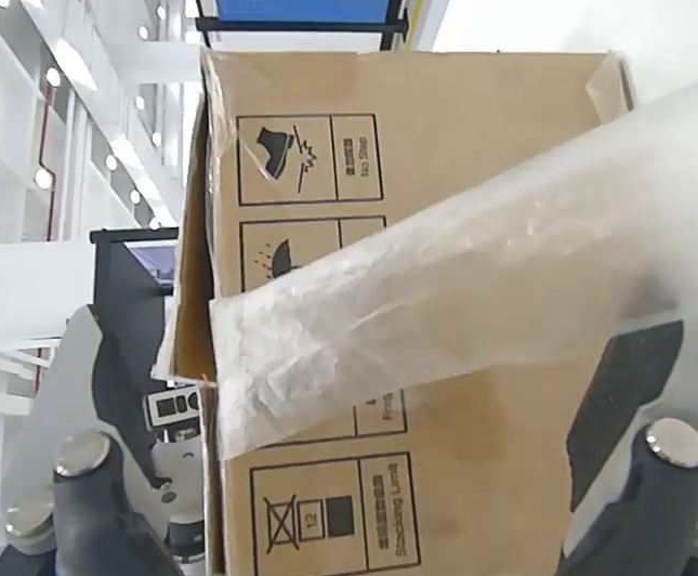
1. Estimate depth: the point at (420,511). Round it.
16 cm
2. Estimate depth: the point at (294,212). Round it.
17 cm
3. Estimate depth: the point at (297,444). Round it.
16 cm
